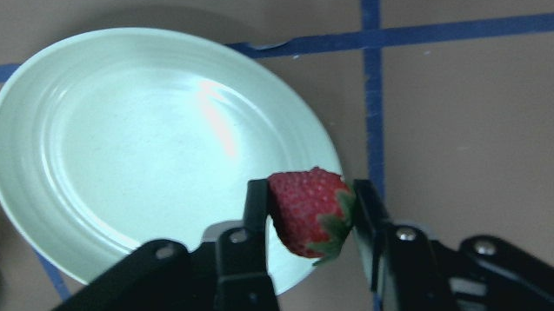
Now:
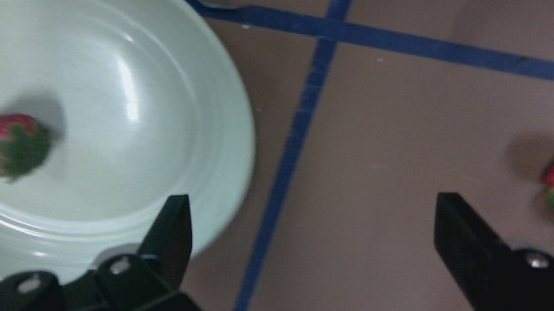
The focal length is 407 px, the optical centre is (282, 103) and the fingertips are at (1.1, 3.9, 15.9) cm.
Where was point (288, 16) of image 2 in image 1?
[329, 38]
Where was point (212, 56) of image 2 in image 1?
[277, 89]
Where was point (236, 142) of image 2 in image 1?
[324, 156]
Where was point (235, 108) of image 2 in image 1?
[310, 127]
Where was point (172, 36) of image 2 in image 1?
[240, 82]
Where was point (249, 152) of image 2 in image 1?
[335, 162]
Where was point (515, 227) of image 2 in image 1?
out of view
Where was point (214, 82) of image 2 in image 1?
[285, 110]
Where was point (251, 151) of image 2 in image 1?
[337, 161]
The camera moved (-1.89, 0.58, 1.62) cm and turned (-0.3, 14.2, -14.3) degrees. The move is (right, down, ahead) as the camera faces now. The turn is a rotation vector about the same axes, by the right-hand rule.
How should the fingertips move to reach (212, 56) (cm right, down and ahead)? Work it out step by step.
In image 1: (277, 89)
Lens distortion: small
Corrected for the turn = (277, 89) rotated by (0.3, -14.2, 14.3) degrees = (179, 73)
Disparity in x = 179 − 212 = -33 px
Pixels from centre = 179 − 282 = -103 px
Depth = (focal length × move right − pixels from centre × move ahead) / disparity = (407 × (-1.89) − (-103) × 1.62) / (-33) = (-769.23 − (-166.86)) / (-33) = -602.37 / (-33) = 18.3 cm
Right of the camera = (x − centre x) × depth / focal length = (212 − 282) × 18.3 / 407 = -3.1 cm
Down from the camera = (y − centre y) × depth / focal length = (56 − 103) × 18.3 / 407 = -2.1 cm
From the fingertips = (right, down, depth) − fingertips = (-3.1, -2.1, 18.3) − (1.1, 3.9, 15.9) = (-4.2, -6.0, 2.4) cm
Between the fingers? no
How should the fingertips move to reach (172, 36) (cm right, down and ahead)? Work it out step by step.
In image 1: (240, 82)
Lens distortion: small
Corrected for the turn = (240, 82) rotated by (0.3, -14.2, 14.3) degrees = (142, 55)
Disparity in x = 142 − 172 = -30 px
Pixels from centre = 142 − 282 = -140 px
Depth = (focal length × move right − pixels from centre × move ahead) / disparity = (407 × (-1.89) − (-140) × 1.62) / (-30) = (-769.23 − (-226.8)) / (-30) = -542.43 / (-30) = 18.1 cm
Right of the camera = (x − centre x) × depth / focal length = (172 − 282) × 18.1 / 407 = -4.9 cm
Down from the camera = (y − centre y) × depth / focal length = (36 − 103) × 18.1 / 407 = -3.0 cm
From the fingertips = (right, down, depth) − fingertips = (-4.9, -3.0, 18.1) − (1.1, 3.9, 15.9) = (-6.0, -6.9, 2.2) cm
Between the fingers? no
